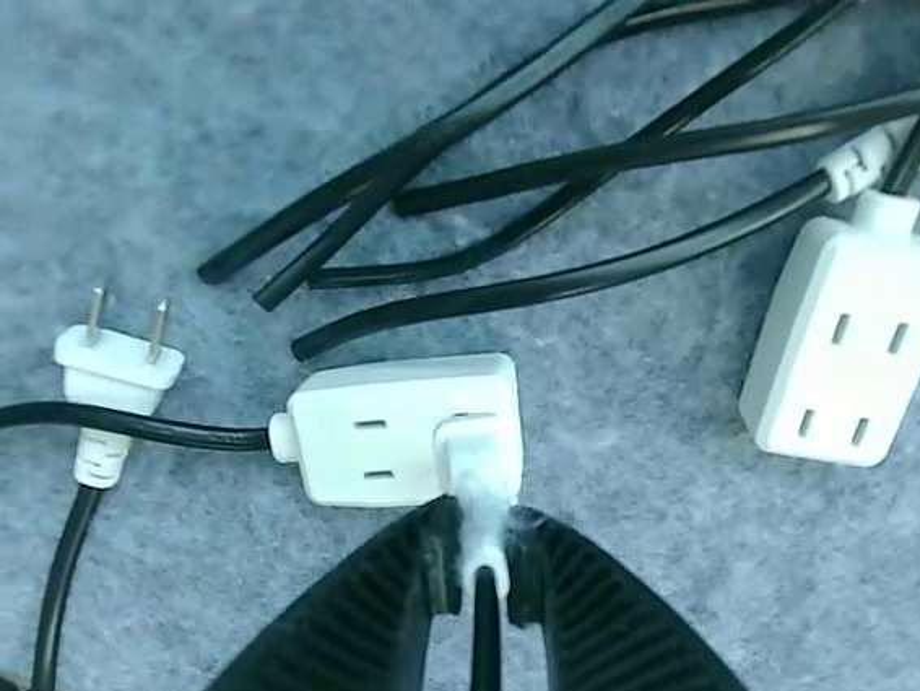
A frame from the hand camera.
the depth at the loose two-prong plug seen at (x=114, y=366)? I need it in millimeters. 166 mm
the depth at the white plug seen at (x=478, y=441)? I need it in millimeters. 151 mm
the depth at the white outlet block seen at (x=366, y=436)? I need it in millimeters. 160 mm
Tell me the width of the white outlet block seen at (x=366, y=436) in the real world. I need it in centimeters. 3.3 cm
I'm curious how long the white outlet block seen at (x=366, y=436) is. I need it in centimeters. 5.8 cm
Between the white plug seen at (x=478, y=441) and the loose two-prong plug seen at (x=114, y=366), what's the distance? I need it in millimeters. 86 mm
